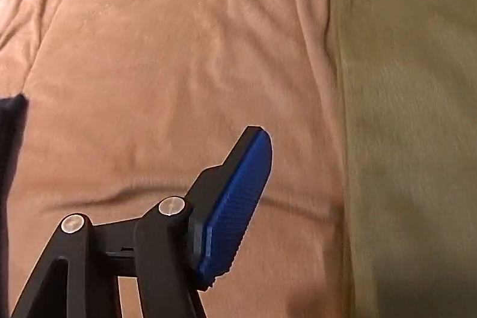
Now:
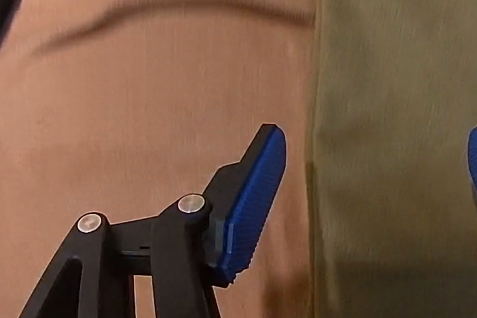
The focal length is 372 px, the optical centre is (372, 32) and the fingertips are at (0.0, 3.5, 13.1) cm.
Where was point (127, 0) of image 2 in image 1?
[138, 174]
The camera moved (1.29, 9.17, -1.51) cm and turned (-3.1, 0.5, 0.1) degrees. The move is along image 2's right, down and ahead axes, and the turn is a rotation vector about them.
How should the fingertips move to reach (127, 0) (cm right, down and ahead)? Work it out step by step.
Same point in image 1: (138, 174)
Lens distortion: too large to triangulate
Estimated depth ~ 19.0 cm
Right of the camera ~ -14.9 cm
Down from the camera ~ -1.9 cm
Offset = (right, down, depth) - fingertips = (-14.9, -1.9, 19.0) - (0.0, 3.5, 13.1) = (-14.9, -5.4, 5.9) cm
Between the fingers? no
